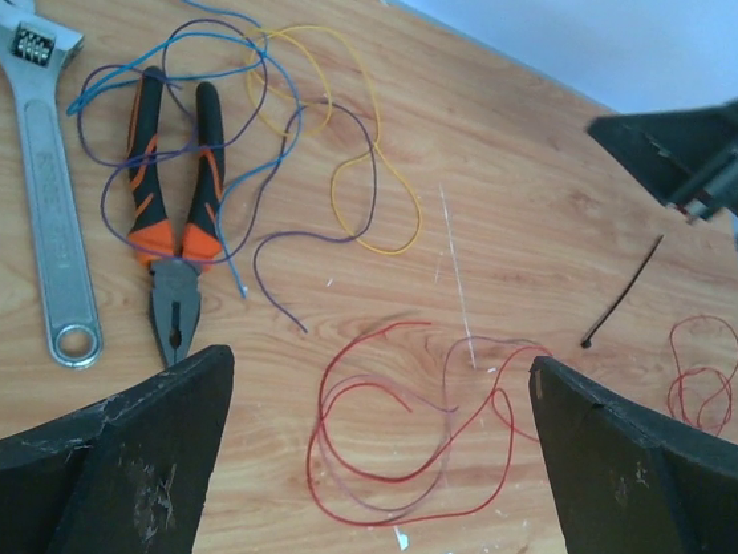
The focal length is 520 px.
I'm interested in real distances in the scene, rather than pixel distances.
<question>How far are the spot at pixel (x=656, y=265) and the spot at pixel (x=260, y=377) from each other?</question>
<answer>523 mm</answer>
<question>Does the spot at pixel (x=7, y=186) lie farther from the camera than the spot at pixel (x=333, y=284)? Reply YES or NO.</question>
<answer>NO</answer>
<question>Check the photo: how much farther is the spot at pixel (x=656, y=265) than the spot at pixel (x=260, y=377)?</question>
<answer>290 mm</answer>
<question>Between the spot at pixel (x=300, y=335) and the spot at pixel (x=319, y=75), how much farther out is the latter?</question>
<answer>76 mm</answer>
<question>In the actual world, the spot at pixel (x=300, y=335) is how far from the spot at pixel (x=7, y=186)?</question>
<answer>194 mm</answer>
